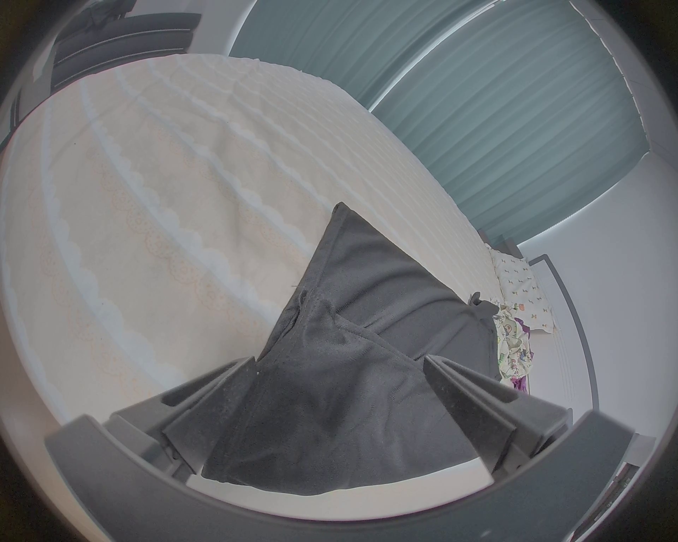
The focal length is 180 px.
Operator: What depth would a depth sensor at the camera report for the surface at (393,279), in millimeters? No need to be exact.
Robot: 229 mm.
Operator: Verify: the surface at (428,186) has smaller depth from the camera than the surface at (285,328). (Y/N)
Robot: N.
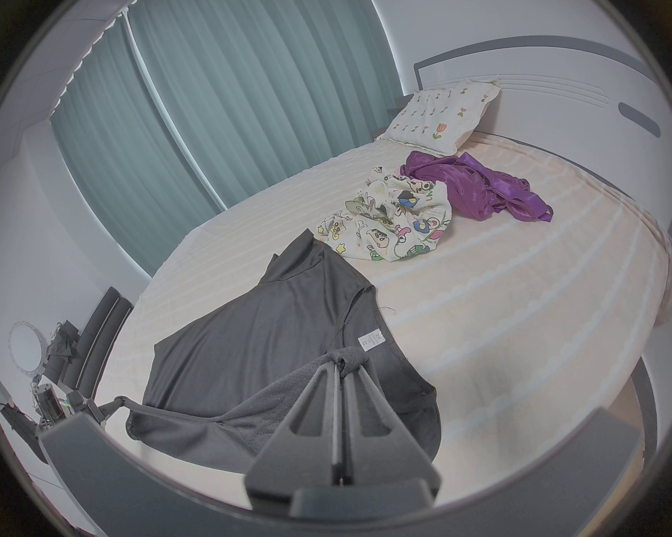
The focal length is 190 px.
Operator: What depth would a depth sensor at the camera report for the surface at (392,365), in millimeters? No need to be exact.
Robot: 207 mm.
Operator: Verify: the surface at (445,373) has smaller depth from the camera than the surface at (238,169). (Y/N)
Robot: Y.
